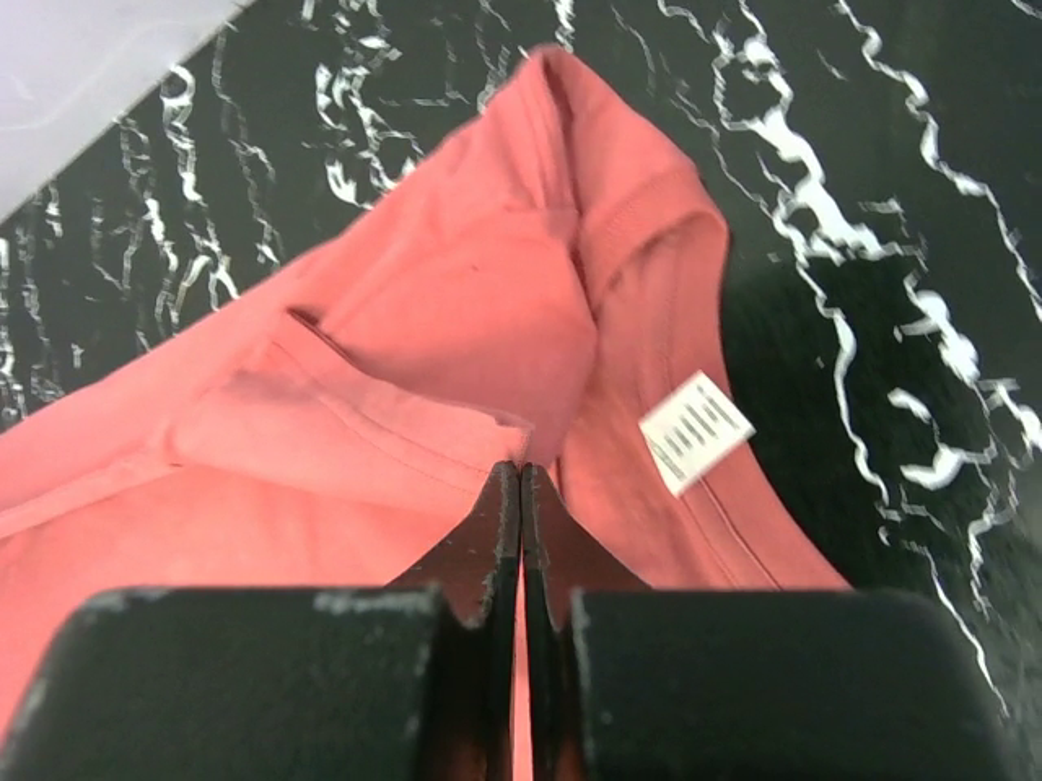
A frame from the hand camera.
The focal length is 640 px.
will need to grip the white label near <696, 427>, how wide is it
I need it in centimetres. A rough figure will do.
3 cm
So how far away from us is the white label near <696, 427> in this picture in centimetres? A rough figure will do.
21 cm
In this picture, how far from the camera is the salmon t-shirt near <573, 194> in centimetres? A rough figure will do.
23 cm
